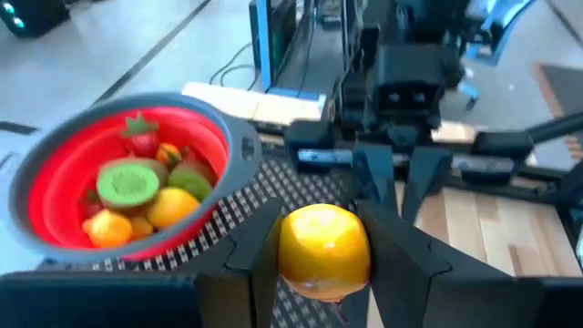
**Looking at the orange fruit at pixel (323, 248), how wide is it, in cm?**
Measured across, the orange fruit at pixel (323, 248) comes to 2.7 centimetres.

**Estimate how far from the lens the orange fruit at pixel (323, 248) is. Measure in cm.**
Seen from the camera, the orange fruit at pixel (323, 248) lies at a depth of 8.4 centimetres.

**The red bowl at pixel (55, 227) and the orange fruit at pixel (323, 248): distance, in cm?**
distance from the red bowl at pixel (55, 227) to the orange fruit at pixel (323, 248) is roughly 27.5 centimetres

